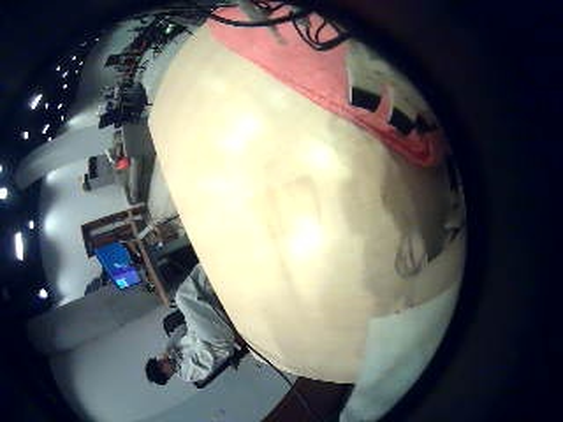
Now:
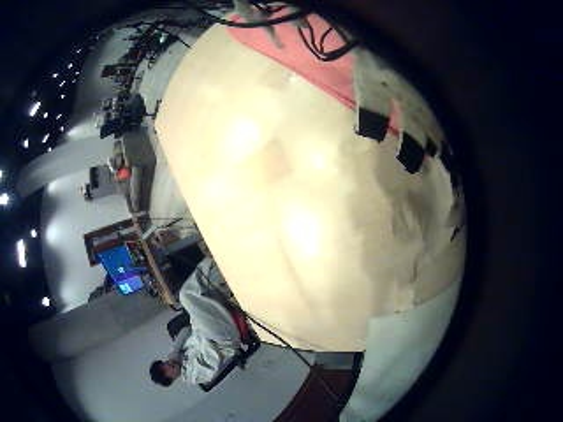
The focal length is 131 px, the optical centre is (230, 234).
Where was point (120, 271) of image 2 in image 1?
[116, 266]
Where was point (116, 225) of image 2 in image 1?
[115, 217]
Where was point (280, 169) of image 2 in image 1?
[304, 220]
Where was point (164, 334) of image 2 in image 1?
[159, 330]
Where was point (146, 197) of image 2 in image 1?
[145, 188]
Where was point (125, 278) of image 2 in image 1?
[122, 273]
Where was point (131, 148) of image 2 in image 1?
[130, 138]
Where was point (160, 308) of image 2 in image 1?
[156, 304]
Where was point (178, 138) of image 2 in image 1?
[170, 141]
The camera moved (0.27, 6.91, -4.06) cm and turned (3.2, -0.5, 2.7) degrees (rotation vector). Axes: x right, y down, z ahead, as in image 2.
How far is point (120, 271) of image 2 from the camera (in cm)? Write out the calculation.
In image 1: (116, 266)
Lens distortion: too large to triangulate
Estimated depth ~ 124.0 cm
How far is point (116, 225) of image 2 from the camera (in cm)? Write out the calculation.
In image 1: (115, 217)
Lens distortion: too large to triangulate
Estimated depth ~ 306.0 cm
